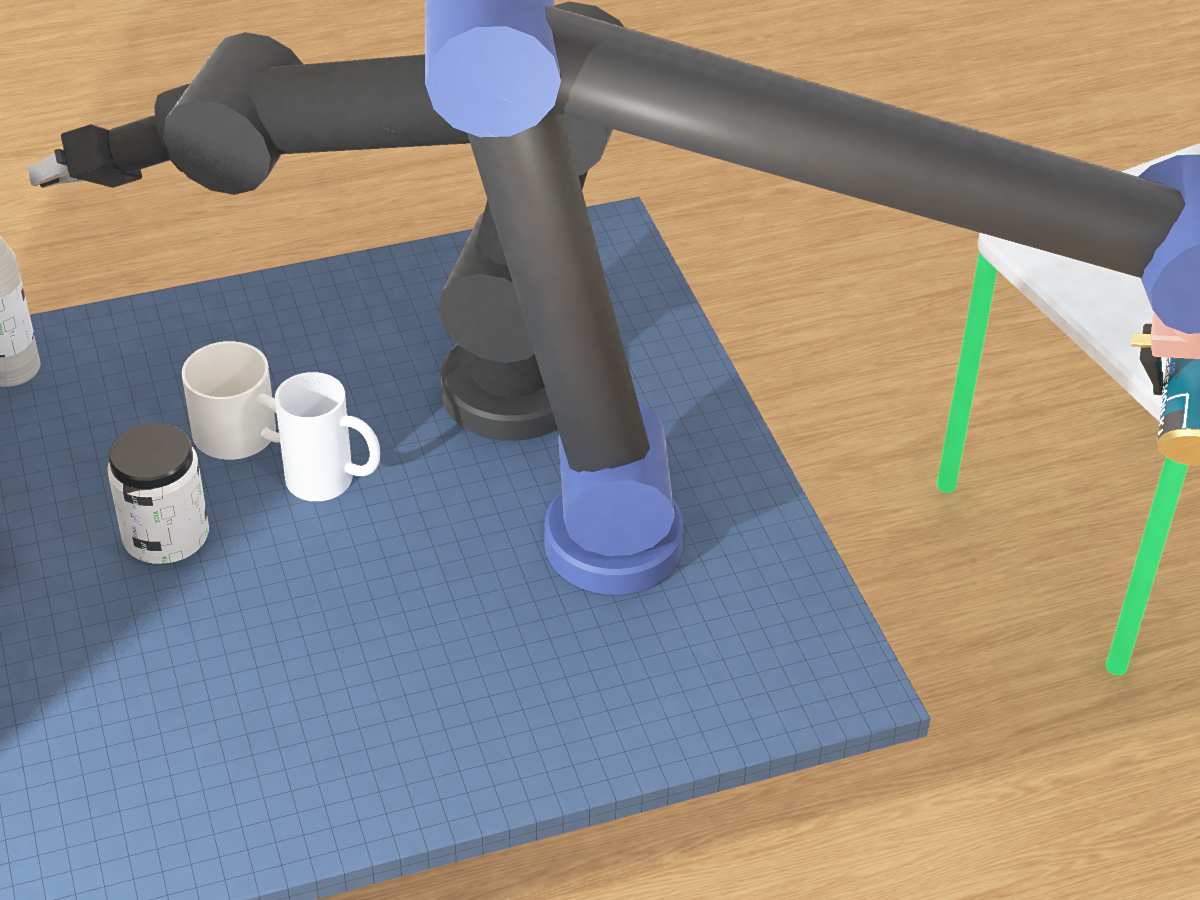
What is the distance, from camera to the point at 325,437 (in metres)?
1.983

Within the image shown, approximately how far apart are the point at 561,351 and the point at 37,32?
2.328m

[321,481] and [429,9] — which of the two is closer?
[429,9]

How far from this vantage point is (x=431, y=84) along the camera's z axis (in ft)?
5.107

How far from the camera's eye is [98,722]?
6.046ft

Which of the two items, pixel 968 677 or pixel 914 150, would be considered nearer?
pixel 914 150

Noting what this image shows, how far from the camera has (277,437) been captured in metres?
2.062

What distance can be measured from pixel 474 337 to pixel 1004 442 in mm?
1262

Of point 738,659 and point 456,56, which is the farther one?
point 738,659

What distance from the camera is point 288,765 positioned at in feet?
5.948

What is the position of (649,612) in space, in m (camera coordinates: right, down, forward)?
(0.046, 0.150, 1.944)

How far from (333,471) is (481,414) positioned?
0.162 meters

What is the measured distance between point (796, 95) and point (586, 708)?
23.05 inches

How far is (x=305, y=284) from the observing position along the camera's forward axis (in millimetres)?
2269

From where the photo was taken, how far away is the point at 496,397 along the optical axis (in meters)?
2.096

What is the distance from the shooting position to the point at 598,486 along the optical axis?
186.7cm

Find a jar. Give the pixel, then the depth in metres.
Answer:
[157, 493], 1.907 metres

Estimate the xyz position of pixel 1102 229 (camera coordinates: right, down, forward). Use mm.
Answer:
(395, -173, 1649)
